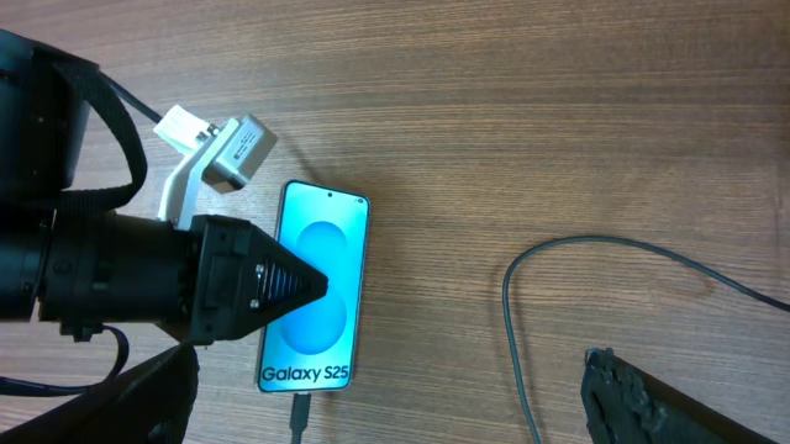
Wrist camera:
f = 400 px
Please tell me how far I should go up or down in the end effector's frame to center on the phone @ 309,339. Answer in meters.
0.122 down
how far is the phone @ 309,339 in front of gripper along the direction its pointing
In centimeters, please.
14.9
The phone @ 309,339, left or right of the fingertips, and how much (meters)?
0.058 to the left
